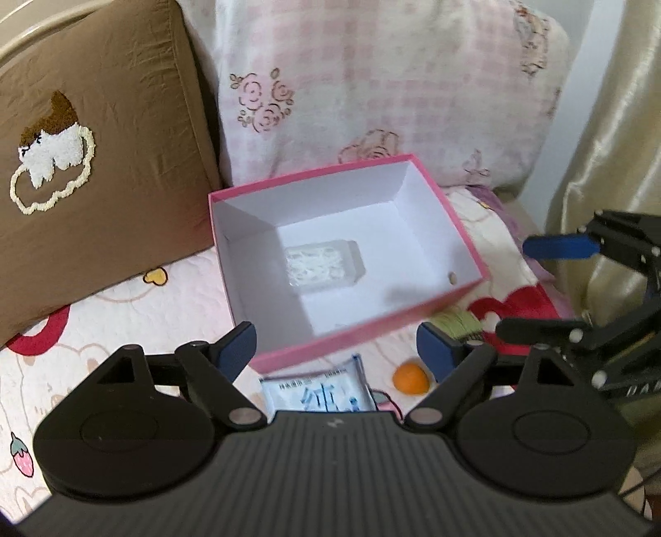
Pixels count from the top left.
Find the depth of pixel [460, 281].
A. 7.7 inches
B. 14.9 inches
B

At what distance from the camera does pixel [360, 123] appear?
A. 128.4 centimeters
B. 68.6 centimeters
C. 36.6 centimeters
C

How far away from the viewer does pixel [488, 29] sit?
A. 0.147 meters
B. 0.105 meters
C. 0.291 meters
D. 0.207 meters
C

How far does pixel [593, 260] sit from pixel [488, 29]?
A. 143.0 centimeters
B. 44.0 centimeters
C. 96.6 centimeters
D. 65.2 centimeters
D

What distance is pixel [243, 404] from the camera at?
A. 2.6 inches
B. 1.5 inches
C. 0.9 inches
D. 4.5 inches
A

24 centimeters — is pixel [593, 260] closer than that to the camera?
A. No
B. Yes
A

